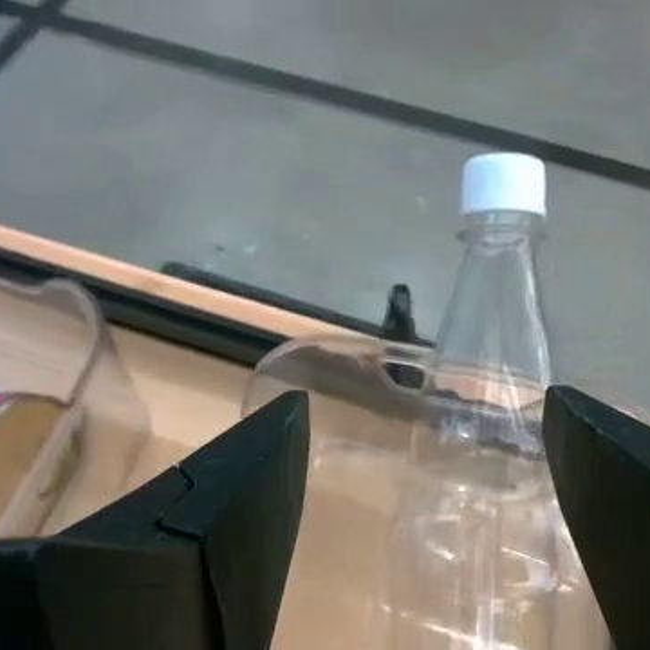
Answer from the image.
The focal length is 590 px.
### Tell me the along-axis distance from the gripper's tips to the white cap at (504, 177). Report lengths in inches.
4 inches

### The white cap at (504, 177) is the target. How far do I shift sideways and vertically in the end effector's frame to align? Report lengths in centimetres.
3 centimetres right; 3 centimetres up

